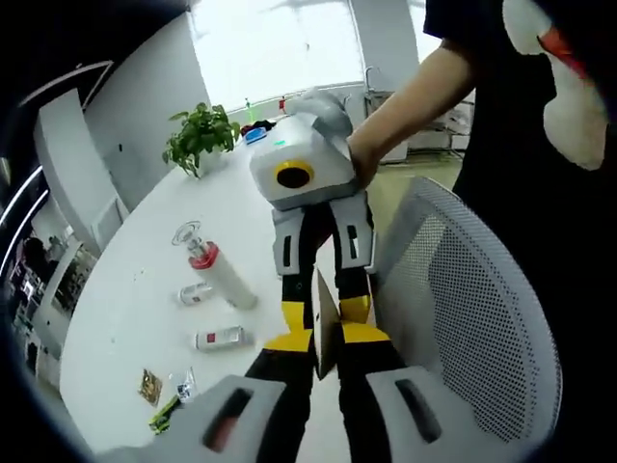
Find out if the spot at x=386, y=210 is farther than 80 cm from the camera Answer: Yes.
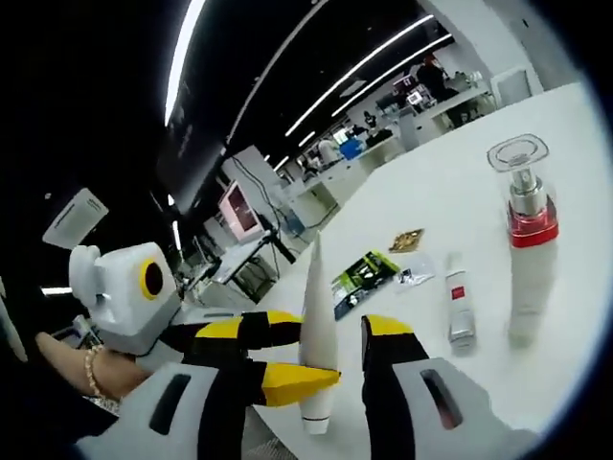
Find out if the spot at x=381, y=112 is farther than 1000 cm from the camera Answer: No.
